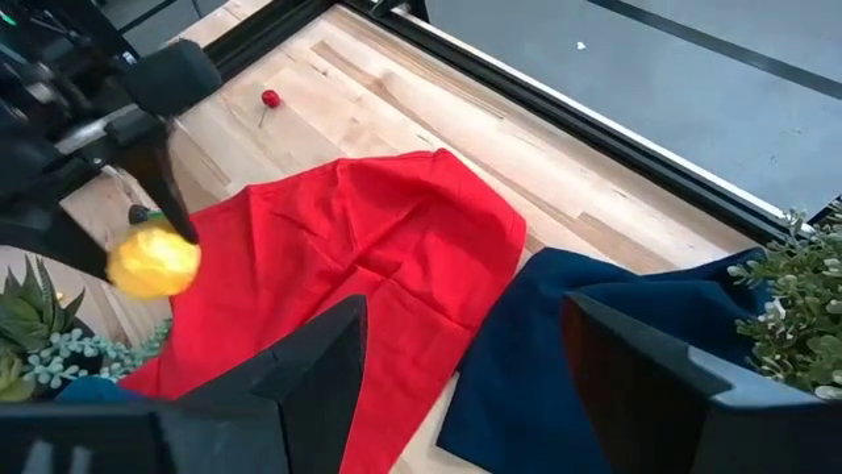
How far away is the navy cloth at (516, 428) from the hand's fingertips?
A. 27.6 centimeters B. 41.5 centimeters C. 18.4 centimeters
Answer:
A
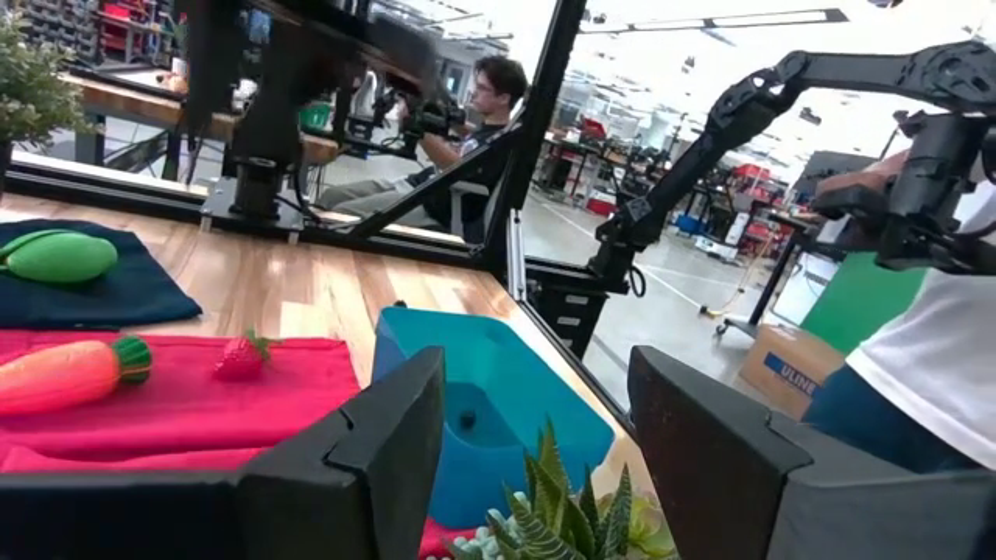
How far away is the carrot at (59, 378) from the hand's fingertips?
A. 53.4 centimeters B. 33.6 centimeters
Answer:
B
